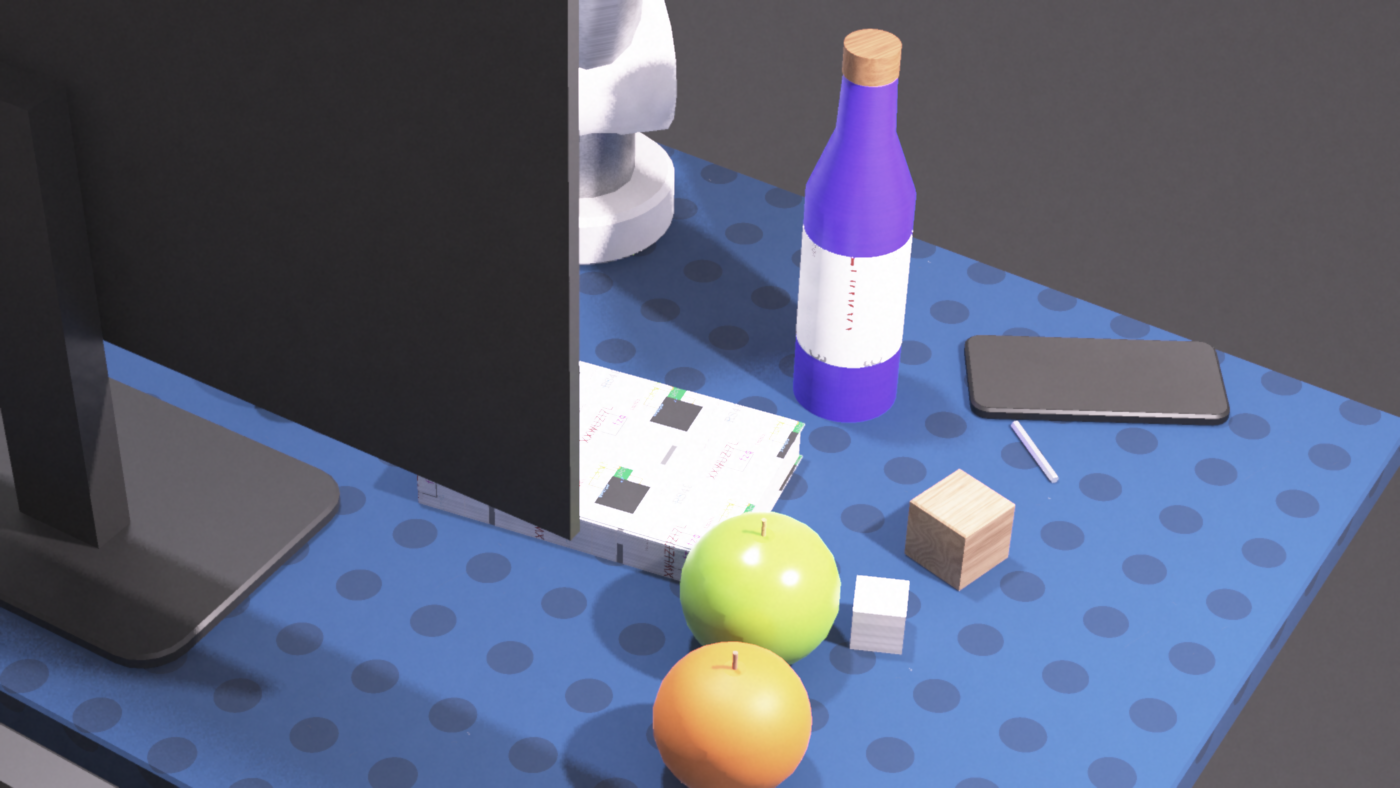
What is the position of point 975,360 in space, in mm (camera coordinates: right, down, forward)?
(161, -20, 1473)

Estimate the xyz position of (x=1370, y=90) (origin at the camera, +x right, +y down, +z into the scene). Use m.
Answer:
(0.814, -0.369, 3.064)

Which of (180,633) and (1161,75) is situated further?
(1161,75)

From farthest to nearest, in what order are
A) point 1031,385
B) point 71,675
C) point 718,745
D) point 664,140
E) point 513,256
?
point 664,140
point 1031,385
point 71,675
point 718,745
point 513,256

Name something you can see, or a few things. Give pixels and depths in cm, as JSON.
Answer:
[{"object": "bottle", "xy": [856, 245], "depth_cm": 136.1}, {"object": "cube", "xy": [879, 615], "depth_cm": 127.7}]

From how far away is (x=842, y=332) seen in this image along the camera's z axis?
4.588 feet

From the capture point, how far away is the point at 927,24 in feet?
10.360

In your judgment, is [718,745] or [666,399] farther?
[666,399]

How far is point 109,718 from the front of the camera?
1.242 meters

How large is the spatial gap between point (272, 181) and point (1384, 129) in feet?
6.981

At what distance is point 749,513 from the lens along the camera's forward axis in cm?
127.0

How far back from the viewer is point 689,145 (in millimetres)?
2927

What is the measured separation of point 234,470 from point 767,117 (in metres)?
1.678

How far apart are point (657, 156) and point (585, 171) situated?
0.068 m

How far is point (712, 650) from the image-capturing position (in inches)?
47.10

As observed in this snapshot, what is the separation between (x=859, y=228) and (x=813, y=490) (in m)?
0.149

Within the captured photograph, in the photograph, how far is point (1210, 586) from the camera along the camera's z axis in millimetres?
1339

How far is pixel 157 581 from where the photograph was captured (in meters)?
1.305
